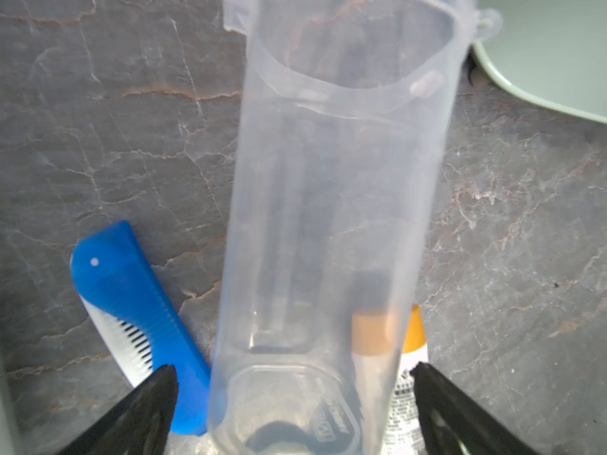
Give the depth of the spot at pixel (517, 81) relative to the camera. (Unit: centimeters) 16.1 centimeters
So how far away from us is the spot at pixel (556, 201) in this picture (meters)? 0.209 meters
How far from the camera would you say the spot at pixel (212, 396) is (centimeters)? 11.7 centimeters
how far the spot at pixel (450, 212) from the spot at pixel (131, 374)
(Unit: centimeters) 19.7 centimeters
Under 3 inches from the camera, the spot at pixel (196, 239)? no
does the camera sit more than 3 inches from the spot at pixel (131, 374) yes
